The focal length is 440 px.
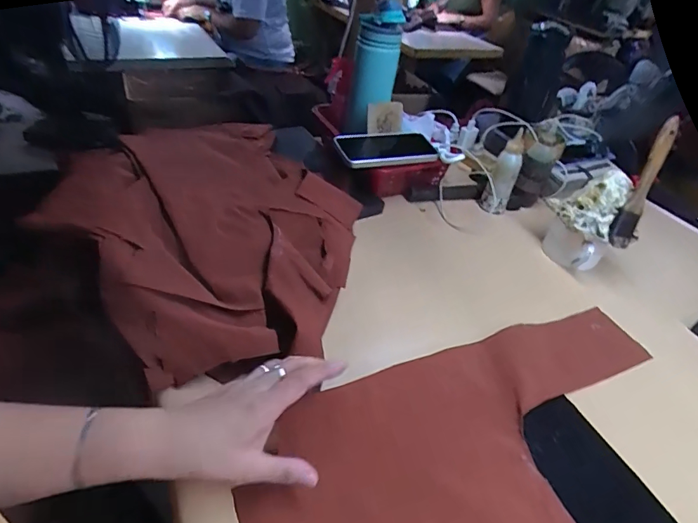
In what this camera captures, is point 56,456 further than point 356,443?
No

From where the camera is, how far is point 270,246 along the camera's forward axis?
1.742 ft

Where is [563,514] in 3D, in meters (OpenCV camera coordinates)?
(0.189, 0.223, 0.378)

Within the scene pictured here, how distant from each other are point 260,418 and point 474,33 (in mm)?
1992

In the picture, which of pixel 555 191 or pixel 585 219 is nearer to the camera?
pixel 585 219

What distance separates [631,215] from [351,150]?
418 millimetres

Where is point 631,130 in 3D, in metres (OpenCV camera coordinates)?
(0.654, -0.304, 1.016)

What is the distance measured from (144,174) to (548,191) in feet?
2.06

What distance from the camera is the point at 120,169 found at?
55.9 cm

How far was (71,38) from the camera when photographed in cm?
106.4

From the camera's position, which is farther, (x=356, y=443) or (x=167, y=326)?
(x=167, y=326)

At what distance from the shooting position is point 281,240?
54.5 centimetres

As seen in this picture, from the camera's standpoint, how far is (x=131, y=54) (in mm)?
1336

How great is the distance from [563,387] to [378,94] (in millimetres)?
521

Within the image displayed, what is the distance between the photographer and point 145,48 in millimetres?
1222

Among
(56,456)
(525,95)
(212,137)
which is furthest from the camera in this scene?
(525,95)

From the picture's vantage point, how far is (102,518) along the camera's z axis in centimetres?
44.8

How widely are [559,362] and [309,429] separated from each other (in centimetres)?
30.4

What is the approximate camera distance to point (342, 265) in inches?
21.50

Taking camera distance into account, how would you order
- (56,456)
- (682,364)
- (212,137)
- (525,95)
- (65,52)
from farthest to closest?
(65,52)
(525,95)
(212,137)
(682,364)
(56,456)

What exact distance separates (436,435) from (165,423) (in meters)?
0.23

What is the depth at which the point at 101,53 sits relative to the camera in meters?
1.02

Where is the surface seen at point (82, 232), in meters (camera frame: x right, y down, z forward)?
(-0.283, -0.031, 0.466)
